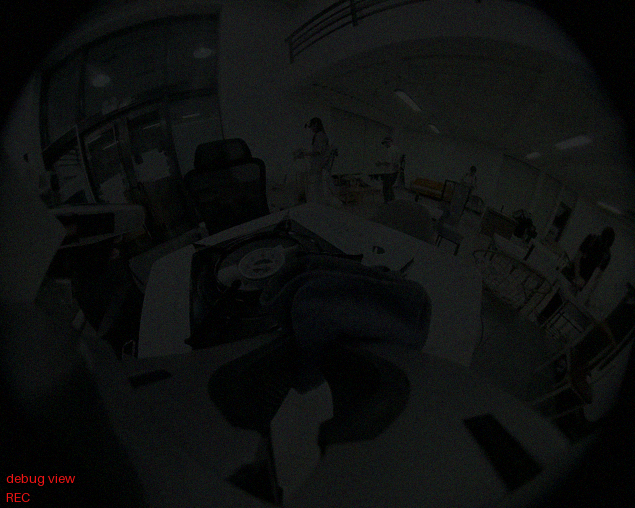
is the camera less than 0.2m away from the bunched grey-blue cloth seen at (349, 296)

yep

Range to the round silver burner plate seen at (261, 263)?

Maybe 0.216m.

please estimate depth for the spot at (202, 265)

About 0.206m.

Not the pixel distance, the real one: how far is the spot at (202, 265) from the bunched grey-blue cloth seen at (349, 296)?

Close to 0.230m.

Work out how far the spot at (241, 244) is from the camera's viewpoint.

Looks like 0.243m.

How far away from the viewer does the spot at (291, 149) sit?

2.686m, roughly.

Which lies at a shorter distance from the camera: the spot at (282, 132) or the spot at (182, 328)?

the spot at (182, 328)

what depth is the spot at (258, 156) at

Close to 2.407m.

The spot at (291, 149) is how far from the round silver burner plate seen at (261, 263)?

That's roughly 3.362m.

